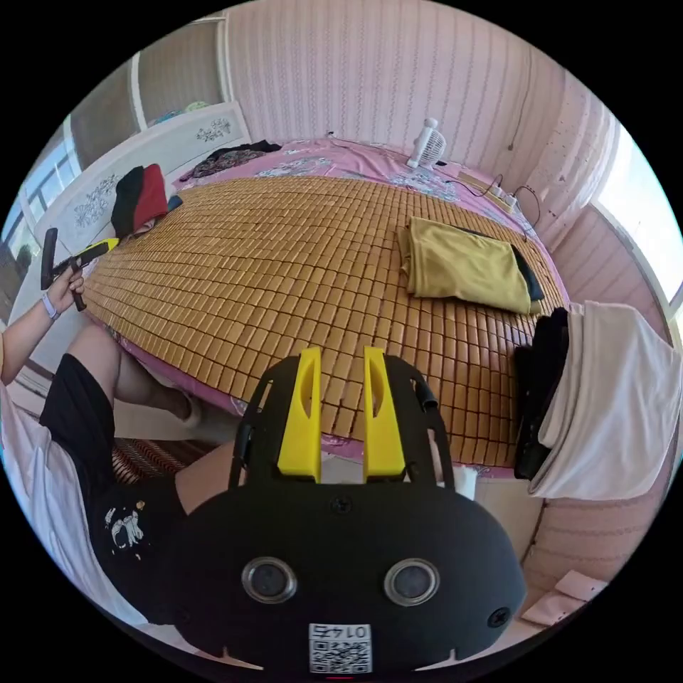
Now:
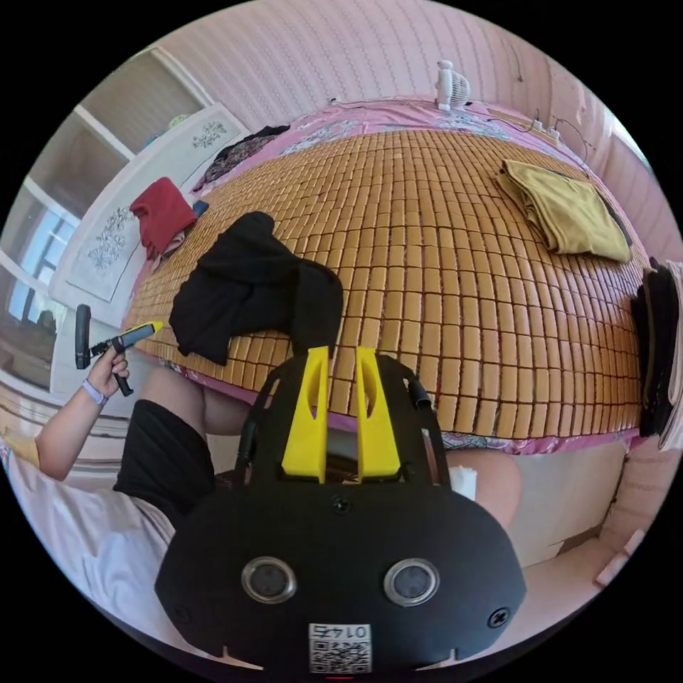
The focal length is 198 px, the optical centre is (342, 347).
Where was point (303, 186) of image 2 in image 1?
[251, 212]
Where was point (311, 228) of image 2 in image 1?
[236, 251]
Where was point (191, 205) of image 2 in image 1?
[168, 197]
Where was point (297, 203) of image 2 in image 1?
[238, 226]
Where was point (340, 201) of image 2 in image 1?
[265, 234]
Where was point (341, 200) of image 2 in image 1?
[266, 233]
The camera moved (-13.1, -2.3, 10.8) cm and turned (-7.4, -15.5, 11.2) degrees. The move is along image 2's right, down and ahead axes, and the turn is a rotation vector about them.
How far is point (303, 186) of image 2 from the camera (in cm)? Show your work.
In image 1: (251, 212)
Lens distortion: too large to triangulate
Depth by eye ≈ 39.6 cm
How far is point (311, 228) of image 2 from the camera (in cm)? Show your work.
In image 1: (236, 251)
Lens distortion: too large to triangulate
Depth by eye ≈ 32.8 cm
